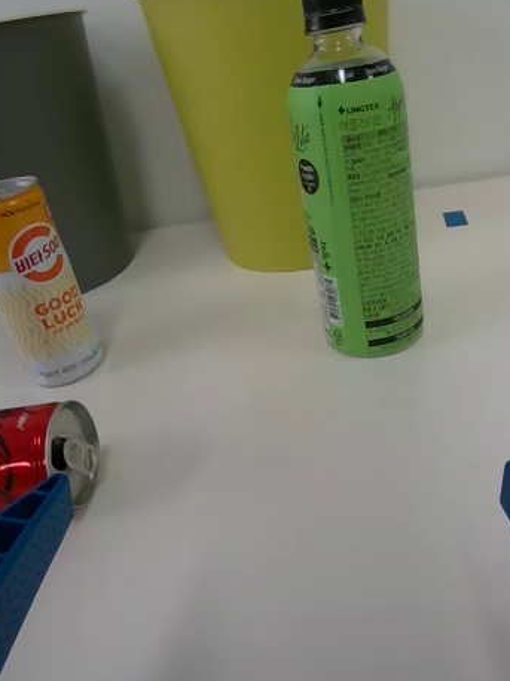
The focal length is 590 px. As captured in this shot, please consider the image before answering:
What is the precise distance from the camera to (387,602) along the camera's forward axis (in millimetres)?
220

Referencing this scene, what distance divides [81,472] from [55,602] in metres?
0.063

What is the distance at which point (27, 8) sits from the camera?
0.566 meters

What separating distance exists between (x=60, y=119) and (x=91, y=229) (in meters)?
0.098

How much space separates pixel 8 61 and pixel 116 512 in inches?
13.65

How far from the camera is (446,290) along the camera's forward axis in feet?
1.359

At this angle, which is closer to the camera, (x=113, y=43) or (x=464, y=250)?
(x=464, y=250)

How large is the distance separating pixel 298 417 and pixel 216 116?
0.245 meters

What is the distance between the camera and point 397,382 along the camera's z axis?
333 millimetres

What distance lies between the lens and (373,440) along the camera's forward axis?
11.66 inches

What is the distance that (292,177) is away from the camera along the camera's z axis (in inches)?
17.64

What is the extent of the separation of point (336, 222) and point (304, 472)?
0.133 metres

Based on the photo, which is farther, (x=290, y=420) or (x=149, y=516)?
(x=290, y=420)

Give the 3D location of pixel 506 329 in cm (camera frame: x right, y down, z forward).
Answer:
(15.7, -0.7, 35.6)

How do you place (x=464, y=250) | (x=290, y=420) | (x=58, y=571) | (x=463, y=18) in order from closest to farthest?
(x=58, y=571) → (x=290, y=420) → (x=464, y=250) → (x=463, y=18)

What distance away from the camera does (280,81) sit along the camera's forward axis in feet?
1.335

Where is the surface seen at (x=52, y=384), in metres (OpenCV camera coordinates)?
(-0.137, 0.029, 0.405)

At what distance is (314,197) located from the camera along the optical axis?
0.316 meters

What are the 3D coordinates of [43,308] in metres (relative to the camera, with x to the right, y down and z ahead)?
(-0.134, -0.021, 0.379)

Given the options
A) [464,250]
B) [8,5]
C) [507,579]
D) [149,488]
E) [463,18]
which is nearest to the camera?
[507,579]

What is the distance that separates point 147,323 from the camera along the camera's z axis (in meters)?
0.468

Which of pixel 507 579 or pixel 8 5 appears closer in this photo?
pixel 507 579

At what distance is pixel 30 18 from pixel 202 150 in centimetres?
15.8
